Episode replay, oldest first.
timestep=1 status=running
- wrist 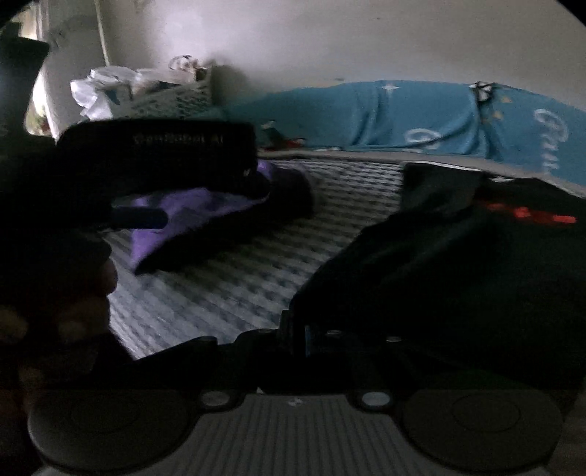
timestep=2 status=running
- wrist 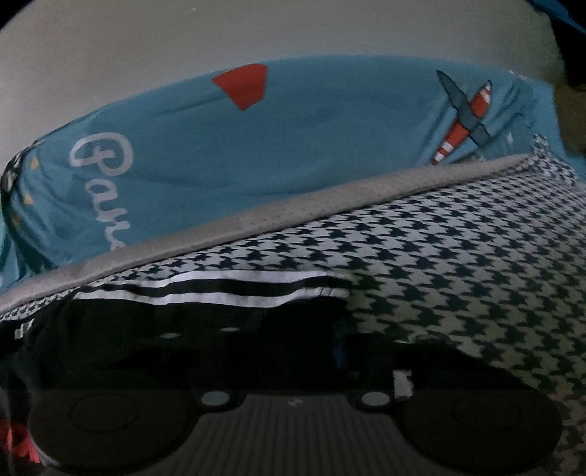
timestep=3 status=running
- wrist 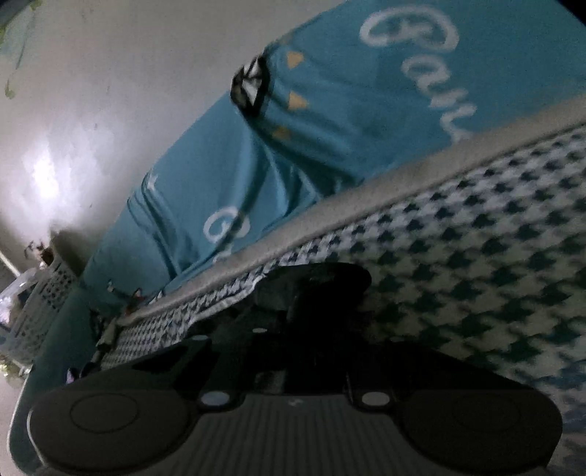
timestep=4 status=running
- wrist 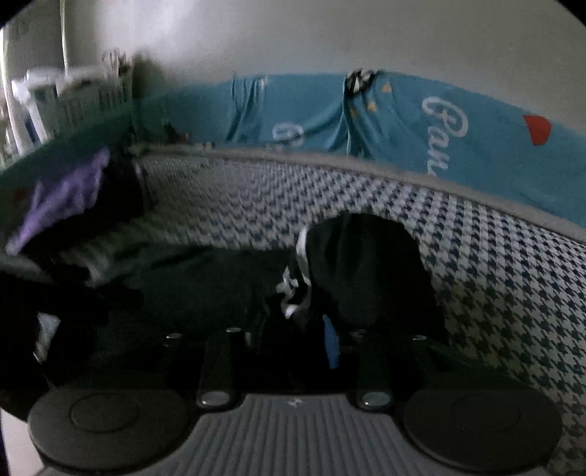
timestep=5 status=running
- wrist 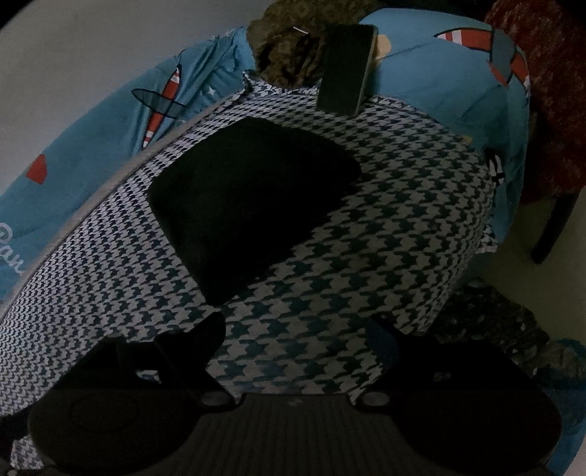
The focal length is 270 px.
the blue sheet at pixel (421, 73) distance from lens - 29.3 centimeters
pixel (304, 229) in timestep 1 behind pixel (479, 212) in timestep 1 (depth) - 8.5 centimeters
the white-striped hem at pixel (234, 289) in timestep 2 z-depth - 17.4 centimeters
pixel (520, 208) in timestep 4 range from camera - 32.0 centimeters
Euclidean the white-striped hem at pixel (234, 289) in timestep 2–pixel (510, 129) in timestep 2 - 46.7 centimeters
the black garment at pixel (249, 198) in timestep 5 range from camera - 24.5 centimeters
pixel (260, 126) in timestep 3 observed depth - 24.3 centimeters
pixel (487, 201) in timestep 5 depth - 28.9 centimeters
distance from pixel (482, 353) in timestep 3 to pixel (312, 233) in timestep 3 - 18.4 centimeters
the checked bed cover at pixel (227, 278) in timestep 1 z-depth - 30.7 centimeters
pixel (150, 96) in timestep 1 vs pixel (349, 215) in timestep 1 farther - pixel (150, 96) in timestep 1
